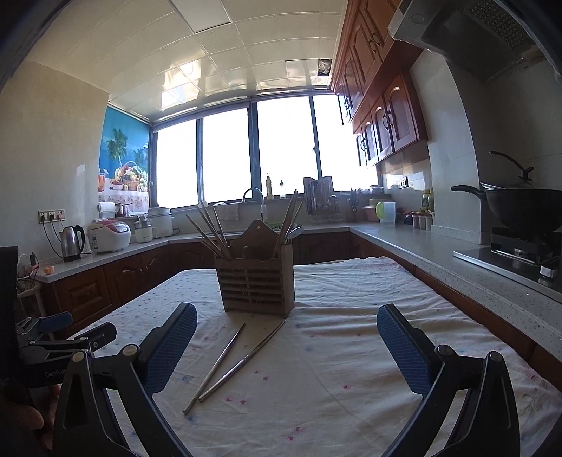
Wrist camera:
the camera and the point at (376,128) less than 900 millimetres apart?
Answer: No.
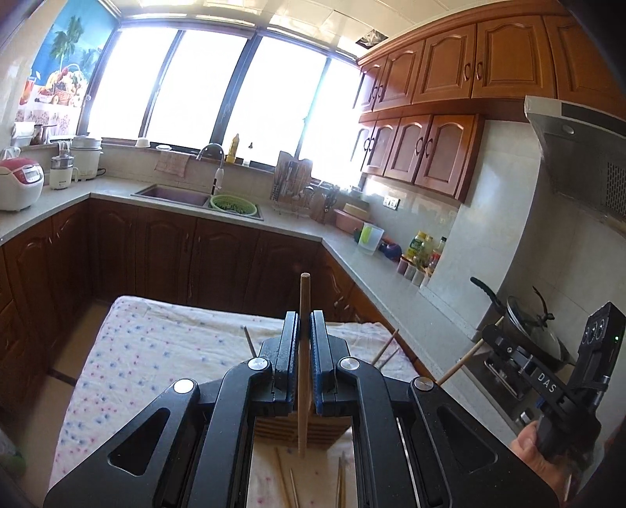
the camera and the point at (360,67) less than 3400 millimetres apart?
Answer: Yes.
